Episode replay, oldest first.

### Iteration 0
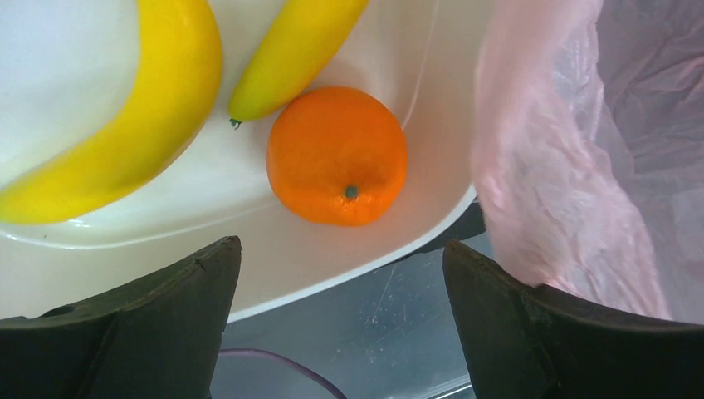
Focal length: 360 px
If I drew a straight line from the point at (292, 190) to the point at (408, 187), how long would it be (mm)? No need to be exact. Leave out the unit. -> 71

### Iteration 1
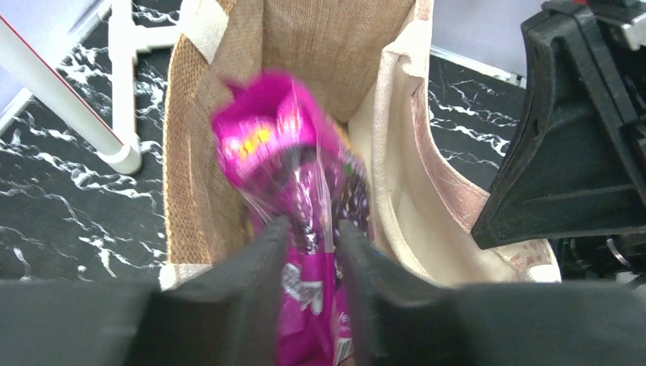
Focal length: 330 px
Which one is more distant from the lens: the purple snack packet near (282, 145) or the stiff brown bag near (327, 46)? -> stiff brown bag
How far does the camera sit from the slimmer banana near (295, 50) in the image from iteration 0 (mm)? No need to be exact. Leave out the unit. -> 161
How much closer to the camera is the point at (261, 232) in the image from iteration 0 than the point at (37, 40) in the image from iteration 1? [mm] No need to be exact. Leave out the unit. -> 229
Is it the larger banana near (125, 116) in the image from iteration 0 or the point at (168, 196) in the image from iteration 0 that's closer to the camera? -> larger banana near (125, 116) in the image from iteration 0
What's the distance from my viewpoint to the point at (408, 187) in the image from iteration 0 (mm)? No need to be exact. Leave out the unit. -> 211
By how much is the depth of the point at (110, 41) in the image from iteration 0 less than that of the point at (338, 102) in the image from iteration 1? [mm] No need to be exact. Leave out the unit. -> 235
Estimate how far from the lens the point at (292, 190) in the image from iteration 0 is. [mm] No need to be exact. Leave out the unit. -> 178
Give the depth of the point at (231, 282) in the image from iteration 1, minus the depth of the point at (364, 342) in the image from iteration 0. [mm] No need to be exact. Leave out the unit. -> -359
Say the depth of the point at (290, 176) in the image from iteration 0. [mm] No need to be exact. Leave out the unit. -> 176
